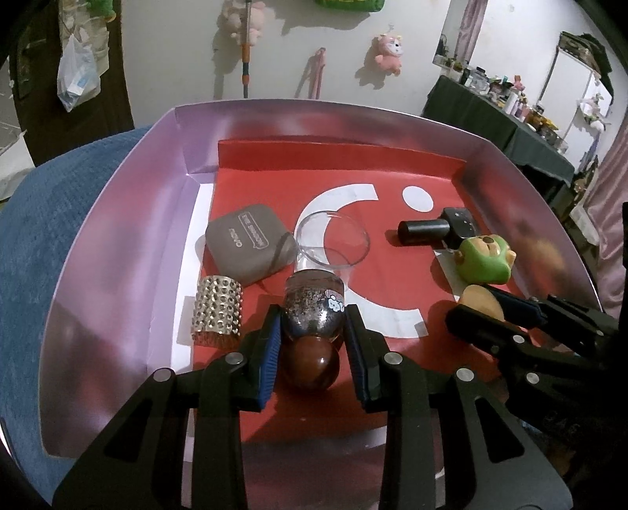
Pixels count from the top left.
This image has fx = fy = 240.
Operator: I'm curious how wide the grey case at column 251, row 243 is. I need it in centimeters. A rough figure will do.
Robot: approximately 5 cm
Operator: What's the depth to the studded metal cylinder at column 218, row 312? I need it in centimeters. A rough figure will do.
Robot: approximately 10 cm
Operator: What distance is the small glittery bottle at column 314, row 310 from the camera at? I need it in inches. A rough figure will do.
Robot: approximately 4 in
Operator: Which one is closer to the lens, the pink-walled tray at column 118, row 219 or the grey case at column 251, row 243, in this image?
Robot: the pink-walled tray
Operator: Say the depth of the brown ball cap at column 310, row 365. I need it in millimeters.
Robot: approximately 93 mm
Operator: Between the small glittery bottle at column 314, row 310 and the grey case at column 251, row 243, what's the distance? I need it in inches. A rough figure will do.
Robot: approximately 2 in
